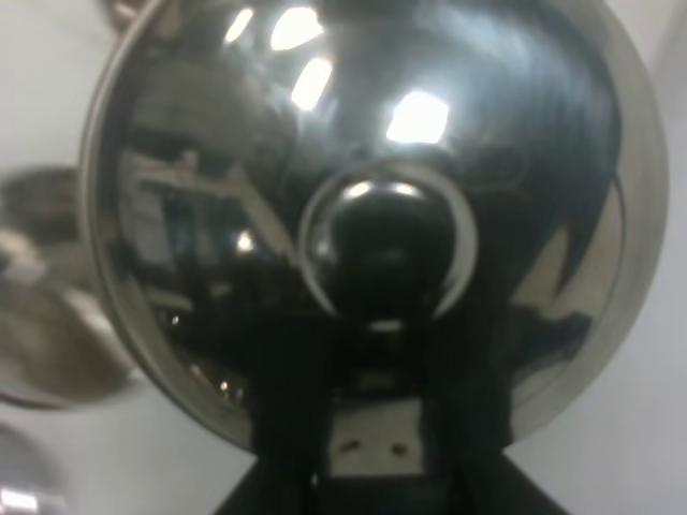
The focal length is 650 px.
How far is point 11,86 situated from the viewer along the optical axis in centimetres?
23.3

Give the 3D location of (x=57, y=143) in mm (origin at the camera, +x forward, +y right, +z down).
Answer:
(247, -108, -43)

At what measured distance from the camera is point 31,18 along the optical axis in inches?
9.09

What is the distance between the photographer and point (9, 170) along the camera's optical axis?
241 millimetres

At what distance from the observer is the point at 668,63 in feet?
1.452

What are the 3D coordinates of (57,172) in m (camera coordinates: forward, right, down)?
(0.250, -0.109, -0.033)

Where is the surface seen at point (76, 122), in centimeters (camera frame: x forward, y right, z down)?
(24.9, -10.2, -5.1)

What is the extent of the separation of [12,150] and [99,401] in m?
0.112

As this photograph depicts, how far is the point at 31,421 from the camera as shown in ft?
0.892

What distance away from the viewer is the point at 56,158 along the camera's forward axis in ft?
0.815

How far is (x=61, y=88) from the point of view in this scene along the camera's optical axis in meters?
0.242

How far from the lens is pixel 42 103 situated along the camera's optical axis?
0.788ft

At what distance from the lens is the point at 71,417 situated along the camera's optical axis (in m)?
0.281
